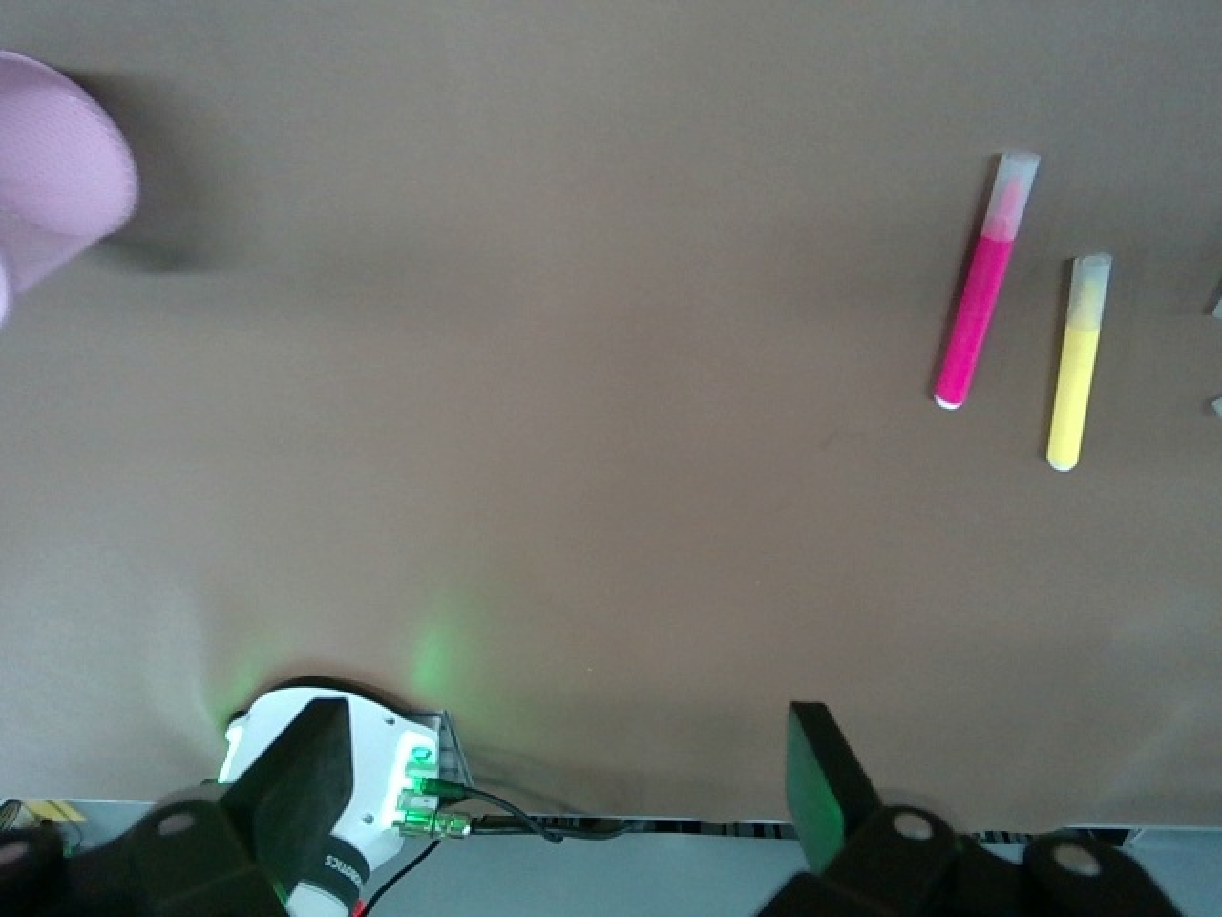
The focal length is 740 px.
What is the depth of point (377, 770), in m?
0.596
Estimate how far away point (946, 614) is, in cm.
52.7
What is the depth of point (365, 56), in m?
0.305
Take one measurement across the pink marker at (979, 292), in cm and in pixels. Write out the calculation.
Physical size ~ 12.9 cm
Edge pixels: (945, 408), (1021, 153)
Size in the image = sqrt((1021 - 945)**2 + (408 - 153)**2) = 266 px
